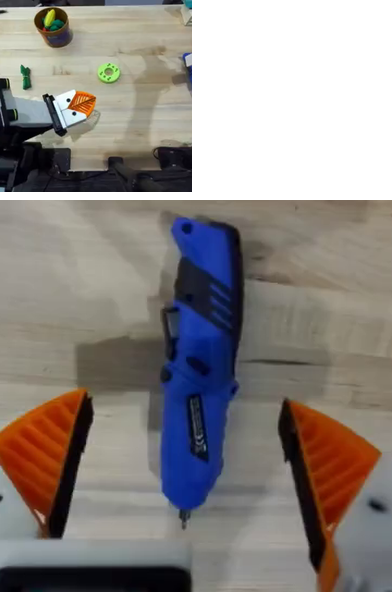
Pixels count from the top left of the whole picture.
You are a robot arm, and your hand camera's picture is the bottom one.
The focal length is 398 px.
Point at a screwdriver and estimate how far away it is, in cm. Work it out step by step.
Position in the image: (198, 385)
Opposite edges: (162, 371), (234, 373)
Size in pixels = sqrt((234 - 162)^2 + (373 - 371)^2) = 72 px
Physical size ≈ 5.0 cm
Depth = focal length * physical size / size in pixels = 398 * 5.0 / 72 = 27.6 cm
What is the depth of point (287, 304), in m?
0.30
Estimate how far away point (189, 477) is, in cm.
28.8
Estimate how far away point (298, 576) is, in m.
0.39
